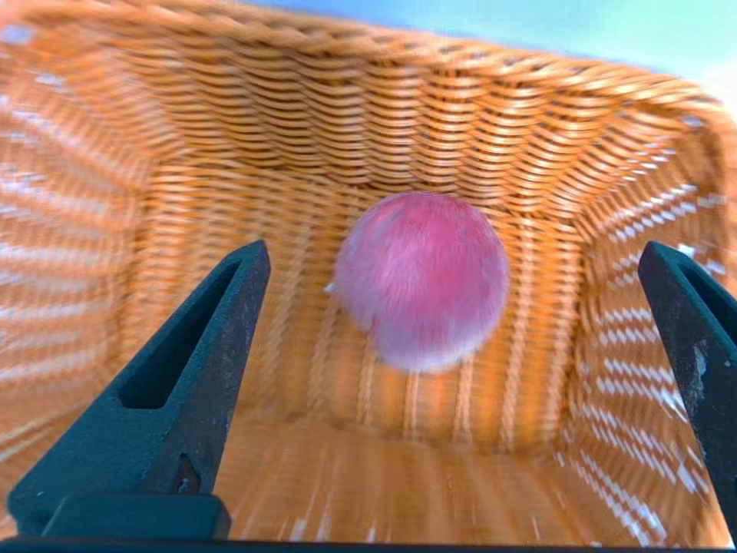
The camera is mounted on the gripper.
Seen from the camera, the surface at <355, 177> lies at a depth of 0.259 m.
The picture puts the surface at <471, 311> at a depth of 0.191 m.
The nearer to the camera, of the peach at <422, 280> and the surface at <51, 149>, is the peach at <422, 280>.
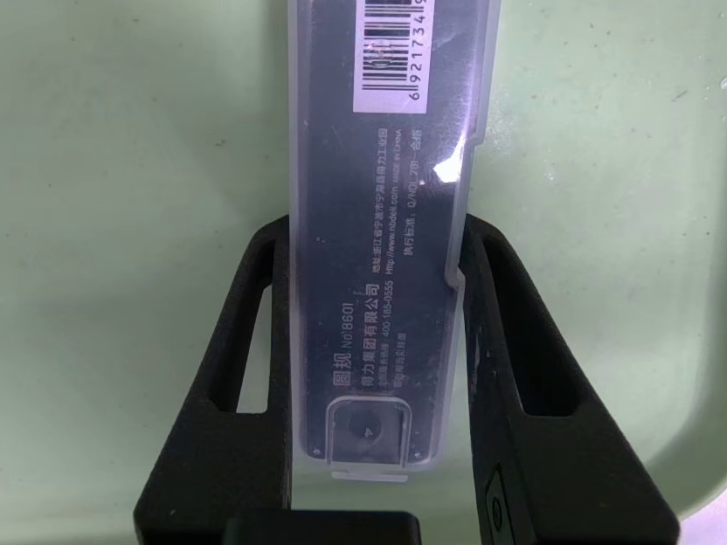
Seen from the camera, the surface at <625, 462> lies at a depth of 0.072 m.
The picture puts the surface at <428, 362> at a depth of 0.118 m.
